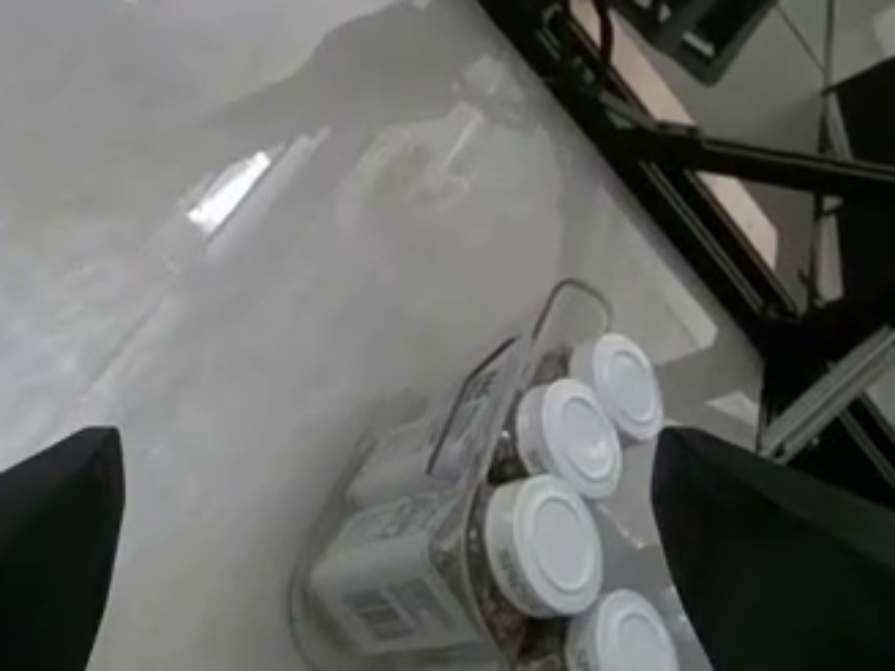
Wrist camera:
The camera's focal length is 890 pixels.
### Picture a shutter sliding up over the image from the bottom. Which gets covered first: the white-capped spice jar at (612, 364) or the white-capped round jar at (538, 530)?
the white-capped round jar

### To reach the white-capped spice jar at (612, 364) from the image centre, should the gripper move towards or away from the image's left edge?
away from

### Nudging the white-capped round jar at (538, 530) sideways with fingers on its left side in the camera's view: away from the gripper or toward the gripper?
away from the gripper

